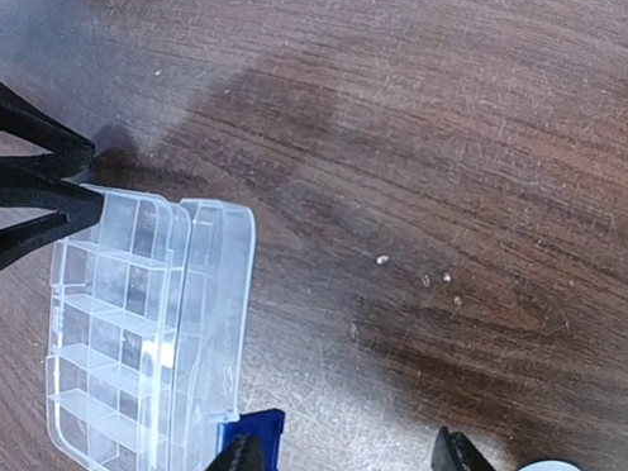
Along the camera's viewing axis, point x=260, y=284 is 15.2 centimetres out.
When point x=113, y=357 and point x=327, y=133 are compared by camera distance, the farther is point x=113, y=357.
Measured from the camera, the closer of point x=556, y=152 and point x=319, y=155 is point x=556, y=152.
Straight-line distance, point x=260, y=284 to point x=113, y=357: 8.3 centimetres.
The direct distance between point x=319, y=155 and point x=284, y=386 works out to 8.3 centimetres.
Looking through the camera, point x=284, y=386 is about 14.7 centimetres away.
